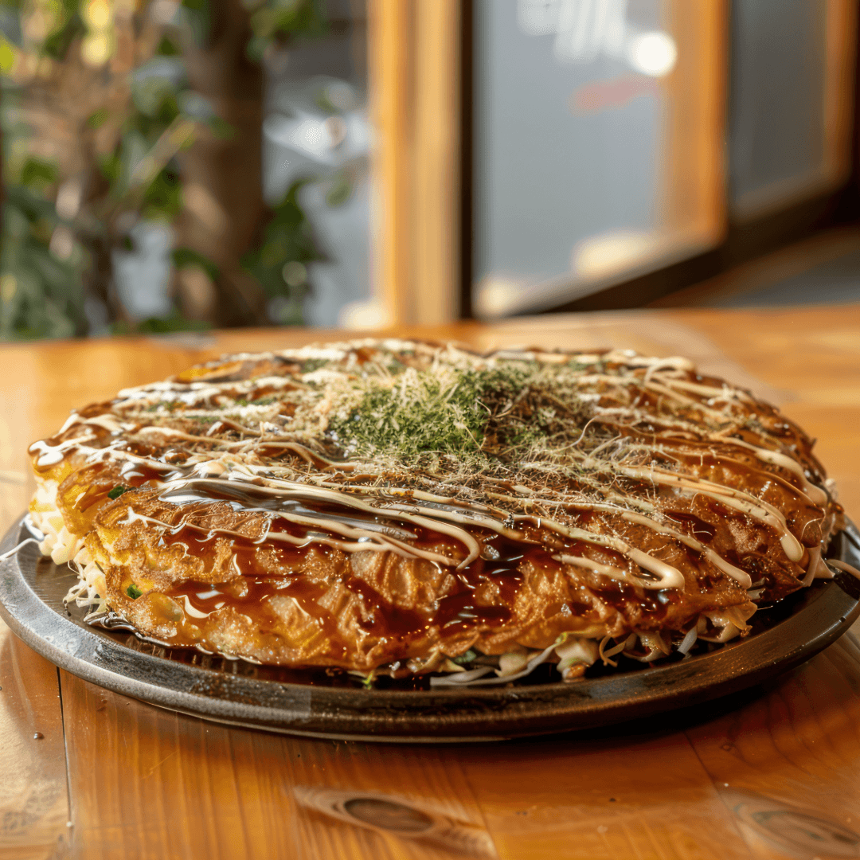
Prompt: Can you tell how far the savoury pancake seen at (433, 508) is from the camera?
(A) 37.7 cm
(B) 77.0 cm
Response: (A)

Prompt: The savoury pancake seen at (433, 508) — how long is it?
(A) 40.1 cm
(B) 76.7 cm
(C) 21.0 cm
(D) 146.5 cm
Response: (C)

